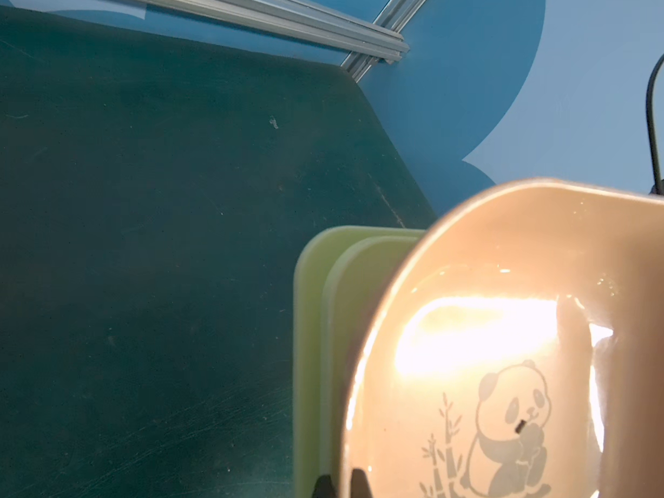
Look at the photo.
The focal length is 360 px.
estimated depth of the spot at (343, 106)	0.581 metres
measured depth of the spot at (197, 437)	0.245 metres
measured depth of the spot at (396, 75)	0.656 metres
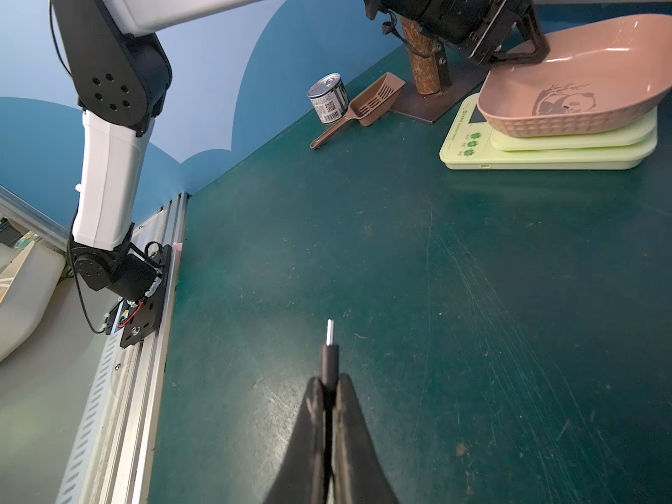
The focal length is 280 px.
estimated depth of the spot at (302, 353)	0.305 metres
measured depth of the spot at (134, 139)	0.321 metres
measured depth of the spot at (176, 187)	0.717 metres
